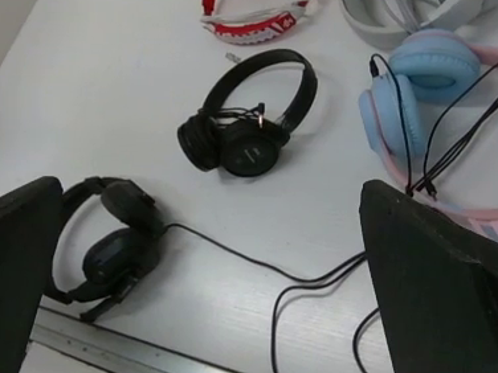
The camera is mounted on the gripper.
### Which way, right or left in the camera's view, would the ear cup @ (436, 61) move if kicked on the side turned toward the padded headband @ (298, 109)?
Right

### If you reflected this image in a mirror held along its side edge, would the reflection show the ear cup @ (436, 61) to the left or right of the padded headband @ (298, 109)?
Left

